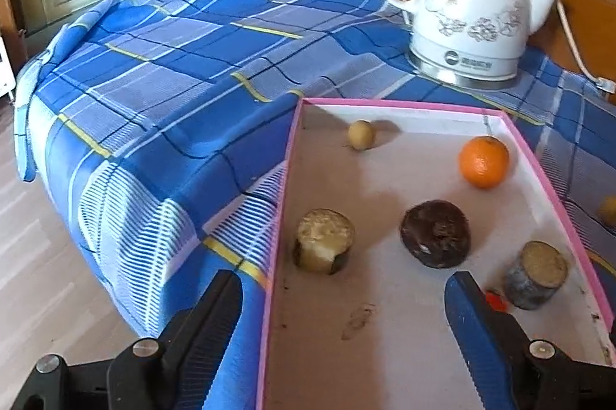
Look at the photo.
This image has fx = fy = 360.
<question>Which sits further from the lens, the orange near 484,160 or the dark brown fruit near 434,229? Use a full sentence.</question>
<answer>Between the dark brown fruit near 434,229 and the orange near 484,160, the object deeper in the scene is the orange.</answer>
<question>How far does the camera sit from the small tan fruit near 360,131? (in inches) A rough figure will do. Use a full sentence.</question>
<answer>The distance from the camera to the small tan fruit near 360,131 is 11 inches.</answer>
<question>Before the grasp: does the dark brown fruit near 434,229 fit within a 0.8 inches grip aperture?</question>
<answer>no</answer>
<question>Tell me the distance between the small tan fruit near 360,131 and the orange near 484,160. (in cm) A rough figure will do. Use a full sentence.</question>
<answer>The 3D distance between the small tan fruit near 360,131 and the orange near 484,160 comes to 10 centimetres.</answer>
